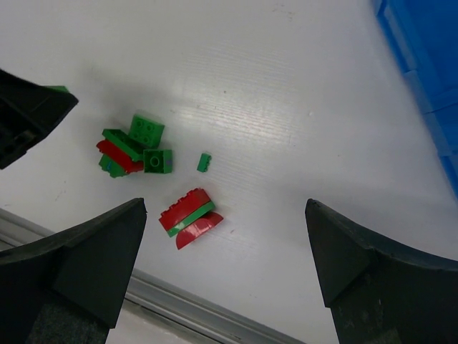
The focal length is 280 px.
Input: tcp to the green lego at (145, 130) along the approach axis, how far
Roughly is fine.
Output: That'd be 194 mm.
Input: Ignoring left-right and up-down, how far ahead of the fingers along the tool axis is the blue bin at (428, 71)? Roughly is fine.
Output: Something like 144 mm.
